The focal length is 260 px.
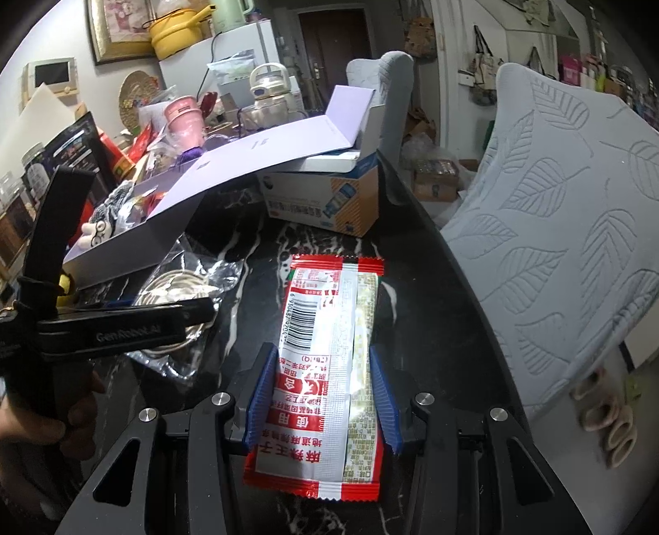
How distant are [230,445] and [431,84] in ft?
7.90

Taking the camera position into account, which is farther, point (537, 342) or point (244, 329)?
point (537, 342)

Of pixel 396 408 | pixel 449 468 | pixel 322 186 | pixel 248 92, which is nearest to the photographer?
pixel 449 468

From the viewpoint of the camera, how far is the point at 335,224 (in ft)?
0.79

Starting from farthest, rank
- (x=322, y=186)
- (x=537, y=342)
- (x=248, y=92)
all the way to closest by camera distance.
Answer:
(x=248, y=92) > (x=537, y=342) > (x=322, y=186)

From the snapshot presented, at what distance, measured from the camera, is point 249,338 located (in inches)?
6.82

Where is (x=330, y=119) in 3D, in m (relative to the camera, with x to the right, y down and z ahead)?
(0.002, -0.213, 0.323)

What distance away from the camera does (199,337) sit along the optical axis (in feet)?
0.58

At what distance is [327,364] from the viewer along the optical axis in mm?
113

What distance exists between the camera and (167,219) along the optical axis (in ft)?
0.87

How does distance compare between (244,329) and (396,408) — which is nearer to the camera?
(396,408)

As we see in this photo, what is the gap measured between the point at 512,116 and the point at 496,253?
10.16 inches

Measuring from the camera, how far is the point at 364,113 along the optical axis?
0.614 ft

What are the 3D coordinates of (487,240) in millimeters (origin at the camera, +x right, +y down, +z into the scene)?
(276, -50, 386)

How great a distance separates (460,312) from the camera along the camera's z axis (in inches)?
6.46

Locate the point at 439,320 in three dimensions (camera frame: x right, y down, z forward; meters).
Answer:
(0.076, 0.036, 0.162)

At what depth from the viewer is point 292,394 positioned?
0.336 ft

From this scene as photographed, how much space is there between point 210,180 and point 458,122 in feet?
6.55

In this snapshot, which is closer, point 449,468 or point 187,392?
point 449,468

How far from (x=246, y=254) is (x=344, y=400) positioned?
0.602ft

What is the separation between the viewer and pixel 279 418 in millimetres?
95

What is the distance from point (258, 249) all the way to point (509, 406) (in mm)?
249

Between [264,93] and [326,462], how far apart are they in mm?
588
